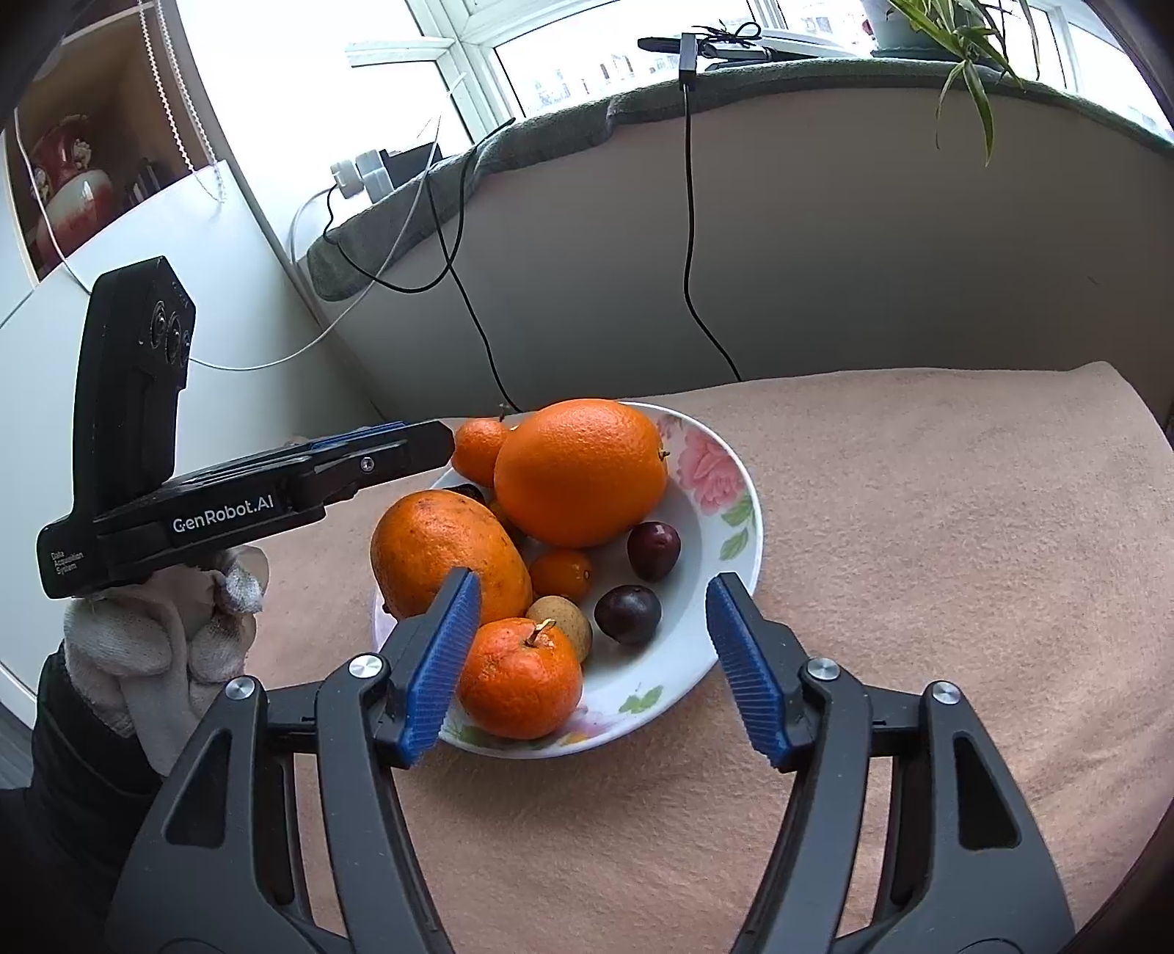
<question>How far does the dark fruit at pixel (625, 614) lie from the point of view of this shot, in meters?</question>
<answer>0.156 meters</answer>
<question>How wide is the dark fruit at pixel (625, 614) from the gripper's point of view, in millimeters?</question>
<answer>23 millimeters</answer>
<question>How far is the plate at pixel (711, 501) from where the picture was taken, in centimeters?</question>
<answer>18.0 centimeters</answer>
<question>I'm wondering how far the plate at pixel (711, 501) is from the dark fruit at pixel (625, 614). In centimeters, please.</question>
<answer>5.9 centimeters</answer>
